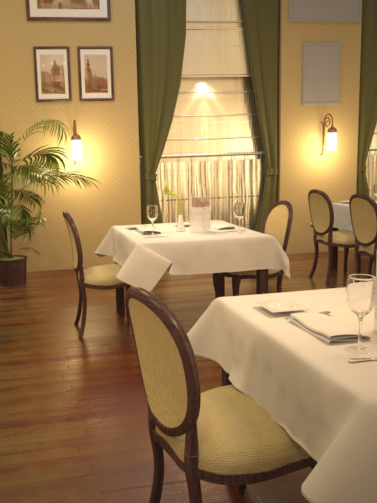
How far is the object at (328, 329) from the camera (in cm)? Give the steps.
Opposite edges: (296, 312), (356, 342)
Physical size: about 22.3 cm
Apparent size = sqrt((356 - 296)^2 + (342 - 312)^2) = 67 px
Focal length: about 580 px
Depth = focal length * physical size / apparent size = 580 * 22.3 / 67 = 193.0 cm
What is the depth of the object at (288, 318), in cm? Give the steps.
Opposite edges: (285, 317), (330, 312)
Physical size: about 16.7 cm
Apparent size = sqrt((330 - 285)^2 + (317 - 312)^2) = 45 px
Depth = focal length * physical size / apparent size = 580 * 16.7 / 45 = 215.2 cm
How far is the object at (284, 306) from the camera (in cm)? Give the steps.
Opposite edges: (263, 308), (310, 307)
Physical size: about 18.0 cm
Apparent size = sqrt((310 - 263)^2 + (308 - 307)^2) = 47 px
Depth = focal length * physical size / apparent size = 580 * 18.0 / 47 = 222.1 cm
